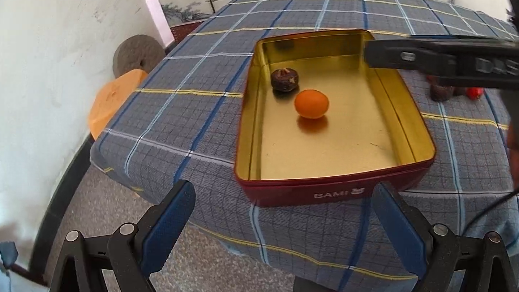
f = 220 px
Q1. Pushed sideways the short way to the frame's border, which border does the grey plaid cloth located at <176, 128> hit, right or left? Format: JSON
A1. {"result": "left"}

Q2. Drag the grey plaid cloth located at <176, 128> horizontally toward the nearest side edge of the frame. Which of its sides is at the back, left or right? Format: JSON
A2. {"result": "right"}

